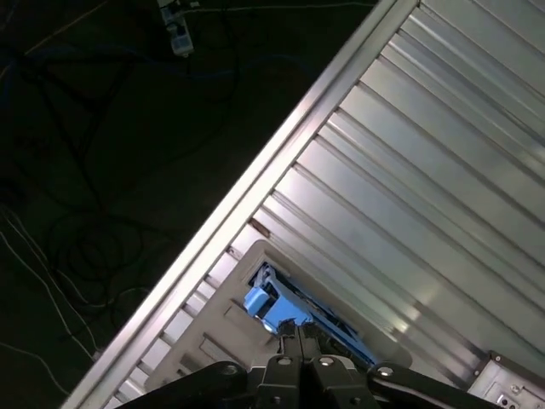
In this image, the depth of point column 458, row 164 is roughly 384 millimetres.
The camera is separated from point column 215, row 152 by 1217 millimetres.
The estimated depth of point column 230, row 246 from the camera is 376 millimetres.
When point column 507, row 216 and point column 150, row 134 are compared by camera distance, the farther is point column 150, row 134.
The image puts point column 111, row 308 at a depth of 1193 millimetres.
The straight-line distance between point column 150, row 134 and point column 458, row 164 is 1076 millimetres.
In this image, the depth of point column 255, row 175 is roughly 379 millimetres.
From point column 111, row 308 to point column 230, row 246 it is 1022 millimetres.
